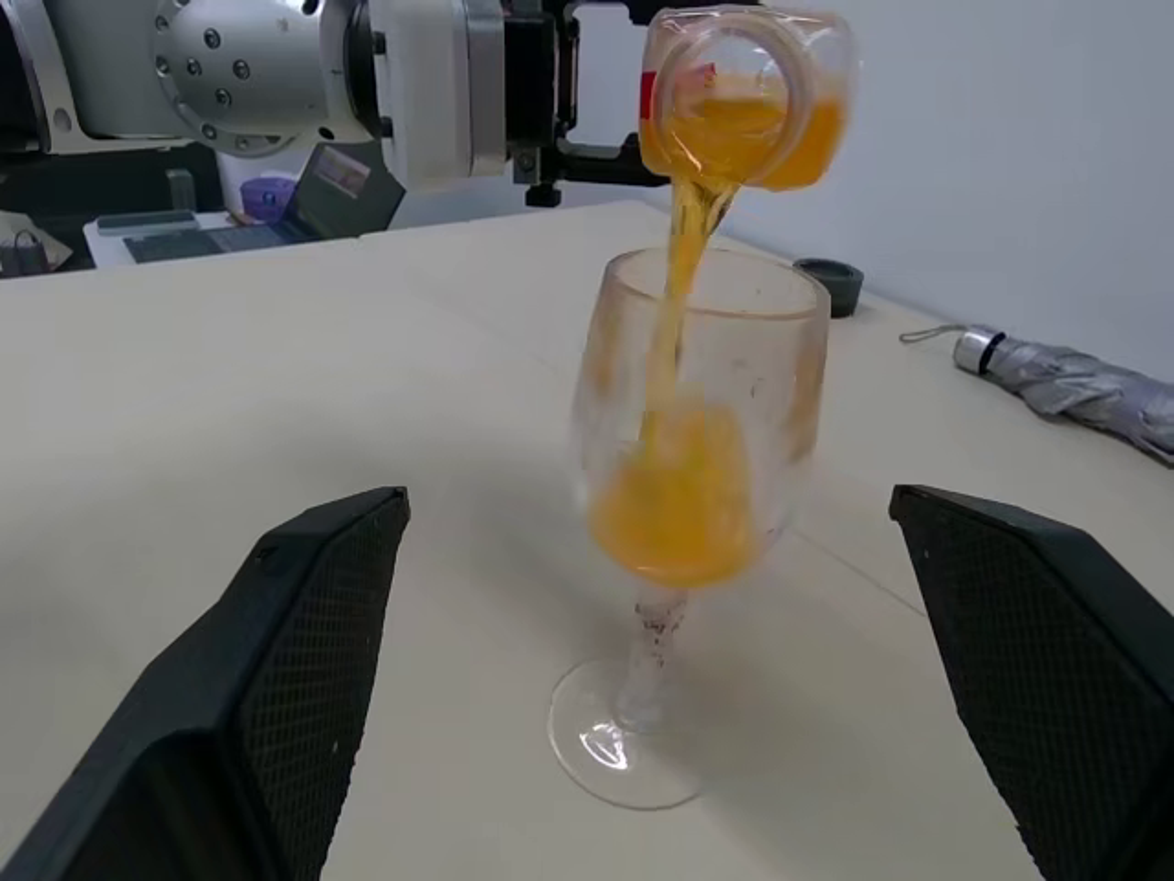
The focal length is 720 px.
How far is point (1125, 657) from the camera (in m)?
0.062
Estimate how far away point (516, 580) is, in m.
0.338
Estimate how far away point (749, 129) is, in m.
0.195
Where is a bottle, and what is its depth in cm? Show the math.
Position in the image: (747, 87)
Endpoints: (640, 85), (850, 108)
Apparent size = √((850 − 640)² + (108 − 85)²) = 211 px
True size ≈ 5.9 cm
Depth = focal length × true size / apparent size = 720 × 5.9 / 211 = 20.1 cm
